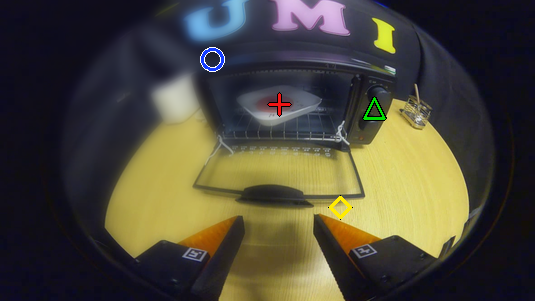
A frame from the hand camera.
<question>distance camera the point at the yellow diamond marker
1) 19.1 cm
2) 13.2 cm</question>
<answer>1</answer>
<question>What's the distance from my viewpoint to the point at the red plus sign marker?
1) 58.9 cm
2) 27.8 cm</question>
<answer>2</answer>
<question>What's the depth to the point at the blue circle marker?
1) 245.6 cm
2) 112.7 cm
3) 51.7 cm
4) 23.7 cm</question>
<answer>3</answer>
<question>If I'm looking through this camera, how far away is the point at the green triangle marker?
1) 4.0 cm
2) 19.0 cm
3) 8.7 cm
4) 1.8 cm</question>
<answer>2</answer>
